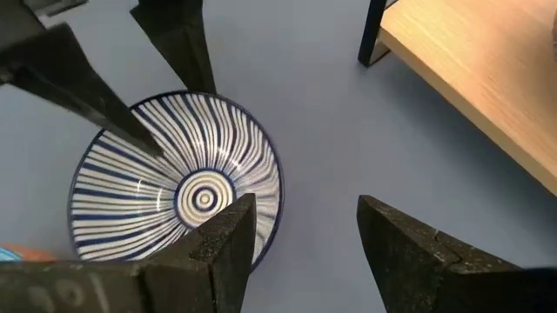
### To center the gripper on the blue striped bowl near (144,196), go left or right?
left

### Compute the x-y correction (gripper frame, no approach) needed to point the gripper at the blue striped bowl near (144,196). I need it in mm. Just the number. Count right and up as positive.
-106, -38

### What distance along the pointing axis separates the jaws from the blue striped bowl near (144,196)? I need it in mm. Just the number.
76

